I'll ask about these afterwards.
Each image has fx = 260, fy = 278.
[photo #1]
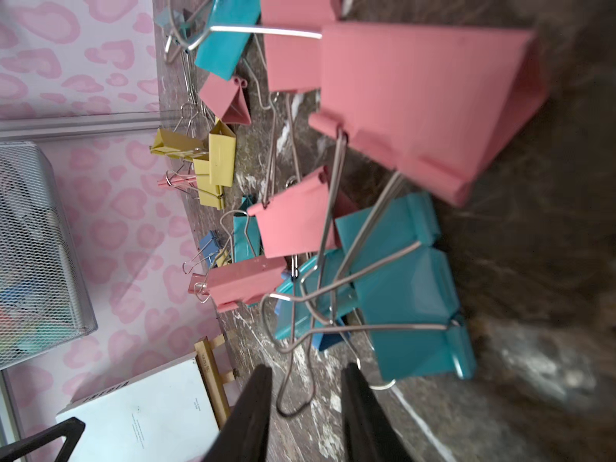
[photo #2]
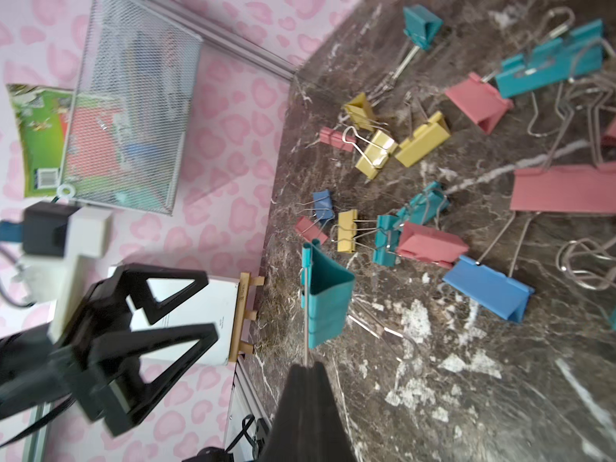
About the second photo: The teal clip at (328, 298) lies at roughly 0.121 meters from the camera.
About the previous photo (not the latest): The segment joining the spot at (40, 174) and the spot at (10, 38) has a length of 0.196 meters.
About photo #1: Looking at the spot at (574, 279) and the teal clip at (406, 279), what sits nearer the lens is the spot at (574, 279).
